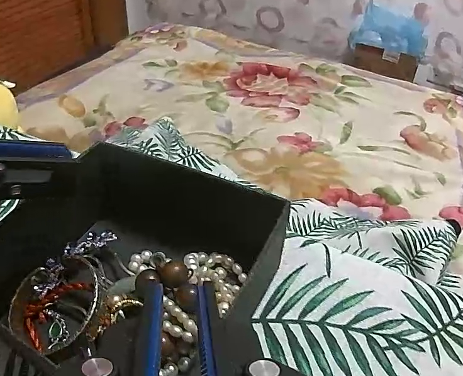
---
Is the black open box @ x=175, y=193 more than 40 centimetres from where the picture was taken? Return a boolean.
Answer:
false
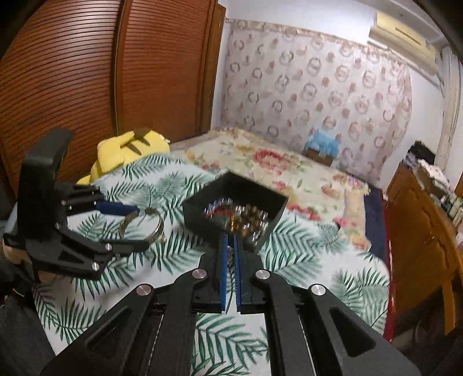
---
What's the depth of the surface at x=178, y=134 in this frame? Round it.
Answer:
around 124 centimetres
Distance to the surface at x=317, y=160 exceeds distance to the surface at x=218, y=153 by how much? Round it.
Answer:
around 55 centimetres
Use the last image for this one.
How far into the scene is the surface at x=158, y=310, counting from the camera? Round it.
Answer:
around 6 centimetres
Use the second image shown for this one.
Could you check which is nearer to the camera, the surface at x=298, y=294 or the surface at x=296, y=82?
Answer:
the surface at x=298, y=294
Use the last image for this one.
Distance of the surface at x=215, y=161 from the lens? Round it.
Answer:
around 106 centimetres
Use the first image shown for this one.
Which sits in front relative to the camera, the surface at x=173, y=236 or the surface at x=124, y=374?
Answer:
the surface at x=124, y=374
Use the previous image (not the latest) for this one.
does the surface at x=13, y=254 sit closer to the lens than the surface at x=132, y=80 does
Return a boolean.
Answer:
true
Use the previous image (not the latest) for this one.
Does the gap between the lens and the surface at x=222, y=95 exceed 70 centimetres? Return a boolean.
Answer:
true
